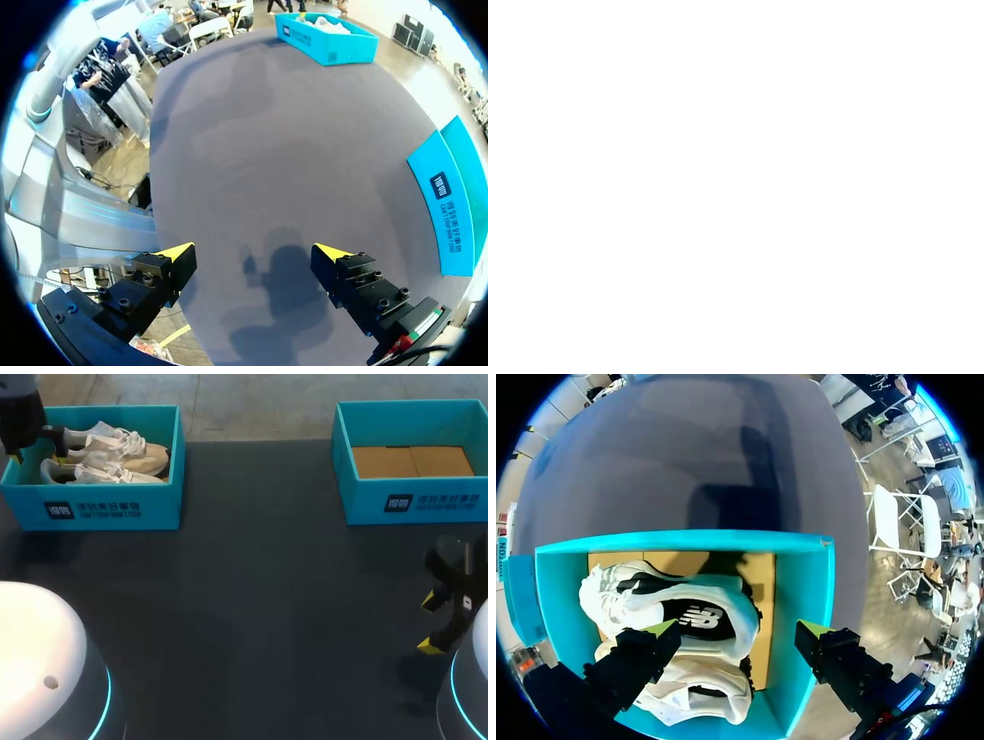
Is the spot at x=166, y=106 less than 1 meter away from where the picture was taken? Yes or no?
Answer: Yes.
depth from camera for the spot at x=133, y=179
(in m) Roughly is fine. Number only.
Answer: 1.51
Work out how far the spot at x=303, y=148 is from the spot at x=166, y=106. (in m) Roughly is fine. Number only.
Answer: 0.51
